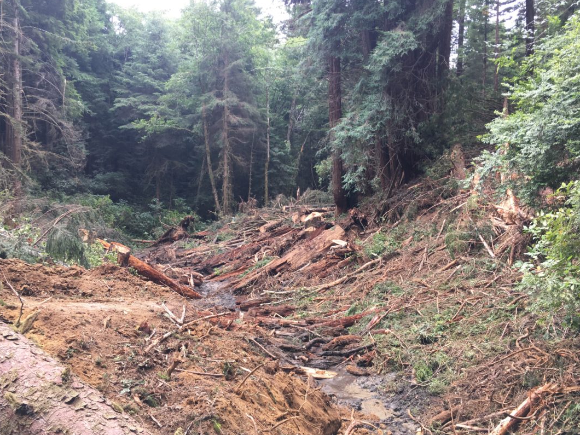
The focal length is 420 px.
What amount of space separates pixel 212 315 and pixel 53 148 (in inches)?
797

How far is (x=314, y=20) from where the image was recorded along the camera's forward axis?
49.8 feet

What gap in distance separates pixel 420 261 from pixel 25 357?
812 centimetres

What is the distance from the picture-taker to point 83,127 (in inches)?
1009

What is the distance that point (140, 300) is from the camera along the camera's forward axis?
662 centimetres

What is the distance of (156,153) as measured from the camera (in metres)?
28.9

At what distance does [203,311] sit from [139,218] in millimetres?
18890

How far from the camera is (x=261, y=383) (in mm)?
4335

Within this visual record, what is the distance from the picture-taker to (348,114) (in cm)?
1339

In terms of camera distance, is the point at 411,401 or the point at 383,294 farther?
the point at 383,294

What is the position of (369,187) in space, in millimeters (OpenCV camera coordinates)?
(2714, -1012, 14485)

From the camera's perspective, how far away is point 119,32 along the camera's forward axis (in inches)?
1238

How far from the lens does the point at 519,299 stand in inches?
253

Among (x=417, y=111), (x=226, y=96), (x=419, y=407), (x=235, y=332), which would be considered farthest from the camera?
(x=226, y=96)

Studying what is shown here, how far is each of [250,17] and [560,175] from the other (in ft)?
75.2

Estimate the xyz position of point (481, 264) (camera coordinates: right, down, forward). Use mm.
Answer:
(3670, 888, 8158)

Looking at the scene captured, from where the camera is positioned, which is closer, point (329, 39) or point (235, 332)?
point (235, 332)

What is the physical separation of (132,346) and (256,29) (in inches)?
953

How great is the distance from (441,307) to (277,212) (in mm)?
12706

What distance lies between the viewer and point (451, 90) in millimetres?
13063

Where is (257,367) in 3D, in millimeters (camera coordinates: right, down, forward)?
(-317, 1489, 4230)

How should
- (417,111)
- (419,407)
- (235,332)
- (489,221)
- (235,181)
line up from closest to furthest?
(419,407), (235,332), (489,221), (417,111), (235,181)

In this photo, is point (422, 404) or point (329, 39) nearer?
point (422, 404)
